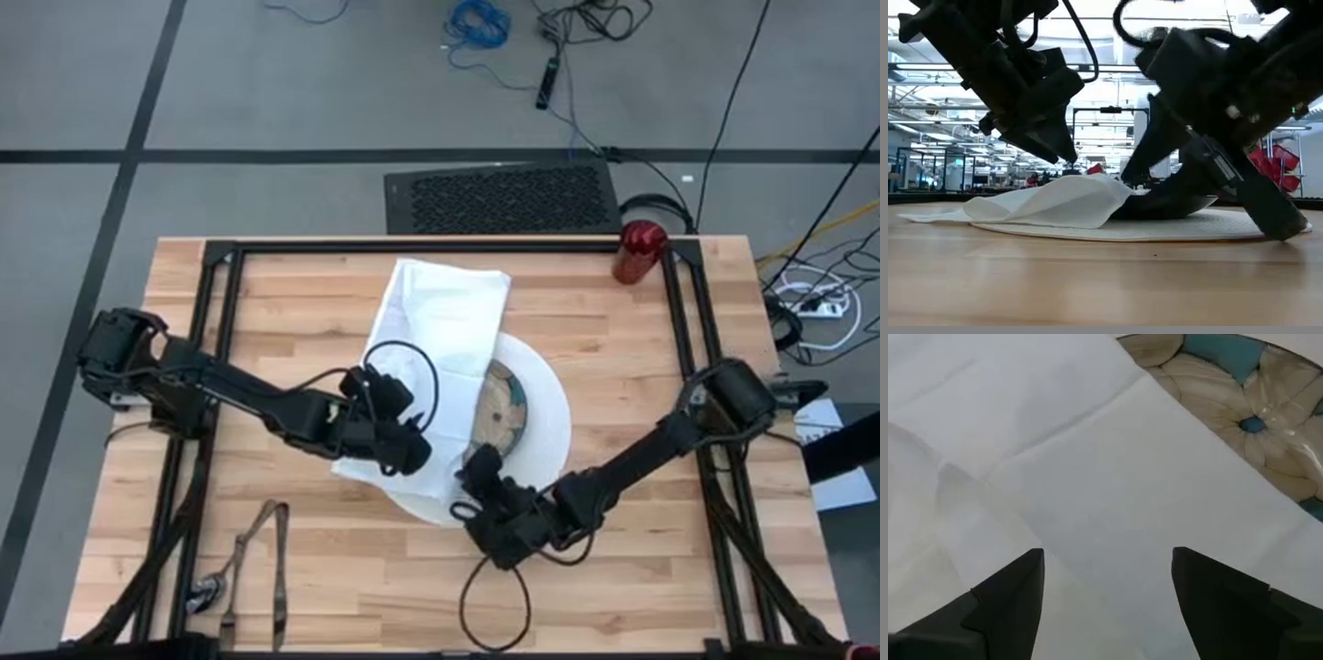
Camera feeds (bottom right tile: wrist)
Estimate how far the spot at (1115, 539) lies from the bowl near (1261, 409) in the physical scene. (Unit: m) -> They're about 0.131 metres apart.
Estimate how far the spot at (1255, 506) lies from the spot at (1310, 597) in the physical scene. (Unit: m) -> They're about 0.052 metres apart.
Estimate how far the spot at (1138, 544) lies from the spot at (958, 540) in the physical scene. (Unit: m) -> They're about 0.100 metres apart.
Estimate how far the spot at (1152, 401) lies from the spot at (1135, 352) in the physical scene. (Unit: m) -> They're about 0.048 metres apart.
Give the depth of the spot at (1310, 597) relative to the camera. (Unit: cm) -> It's 17.2 centimetres away.
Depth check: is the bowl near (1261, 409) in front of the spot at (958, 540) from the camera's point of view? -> No.
